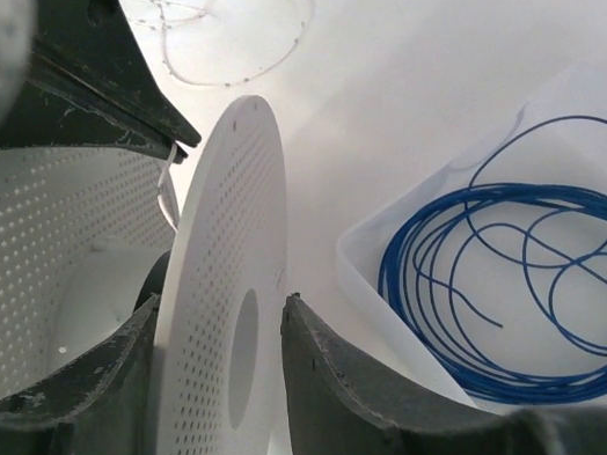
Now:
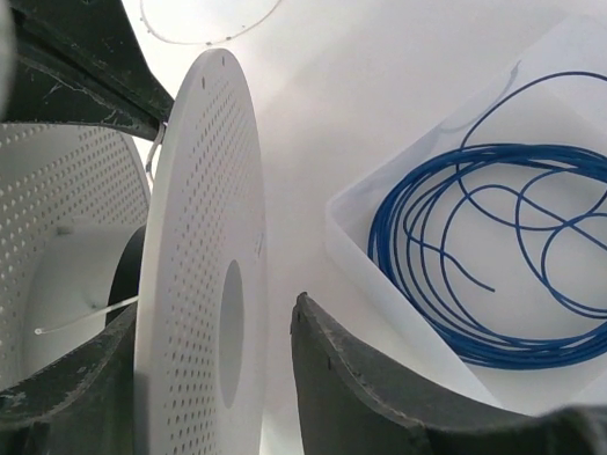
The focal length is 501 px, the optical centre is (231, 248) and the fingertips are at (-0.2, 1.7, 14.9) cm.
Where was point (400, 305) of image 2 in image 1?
[407, 338]
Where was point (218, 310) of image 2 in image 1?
[231, 334]
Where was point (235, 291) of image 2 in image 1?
[250, 319]
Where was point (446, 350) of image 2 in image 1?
[451, 383]
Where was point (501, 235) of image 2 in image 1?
[508, 272]
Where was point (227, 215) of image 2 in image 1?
[248, 246]
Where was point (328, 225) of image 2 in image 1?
[339, 259]
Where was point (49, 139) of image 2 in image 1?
[92, 164]
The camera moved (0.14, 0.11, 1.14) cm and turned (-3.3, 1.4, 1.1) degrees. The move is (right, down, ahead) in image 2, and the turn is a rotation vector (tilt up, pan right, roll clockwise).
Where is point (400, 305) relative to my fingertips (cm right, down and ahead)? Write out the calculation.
In image 1: (407, 338)
Lens distortion: small
Without the rotation = (407, 338) rotated by (3.3, -1.4, -1.1) degrees = (393, 305)
Disparity in x = 393 - 400 = -7 px, too small to triangulate
Depth ≈ 26.0 cm
Right of the camera = (x - centre x) * depth / focal length = (400 - 231) * 26.0 / 501 = 8.8 cm
Down from the camera = (y - centre y) * depth / focal length = (305 - 248) * 26.0 / 501 = 3.0 cm
From the fingertips = (right, down, depth) - fingertips = (8.8, 3.0, 26.0) - (-0.2, 1.7, 14.9) = (9.0, 1.3, 11.1) cm
Between the fingers? no
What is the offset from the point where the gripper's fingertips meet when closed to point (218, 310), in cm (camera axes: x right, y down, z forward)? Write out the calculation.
In image 1: (231, 334)
Lens distortion: small
Without the rotation = (231, 334) rotated by (3.3, -1.4, -1.1) degrees = (220, 305)
Disparity in y = 305 - 310 = -5 px, too small to triangulate
Depth ≈ 13.8 cm
Right of the camera = (x - centre x) * depth / focal length = (218 - 231) * 13.8 / 501 = -0.4 cm
Down from the camera = (y - centre y) * depth / focal length = (310 - 248) * 13.8 / 501 = 1.7 cm
From the fingertips = (right, down, depth) - fingertips = (-0.4, 1.7, 13.8) - (-0.2, 1.7, 14.9) = (-0.2, 0.0, -1.1) cm
Between the fingers? yes
